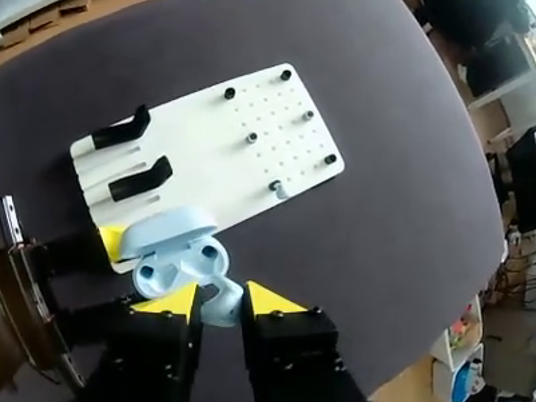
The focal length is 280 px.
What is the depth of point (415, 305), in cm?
32.9
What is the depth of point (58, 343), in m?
0.127
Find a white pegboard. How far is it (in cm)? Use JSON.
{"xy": [225, 172], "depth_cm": 31.2}
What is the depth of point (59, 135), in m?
0.298
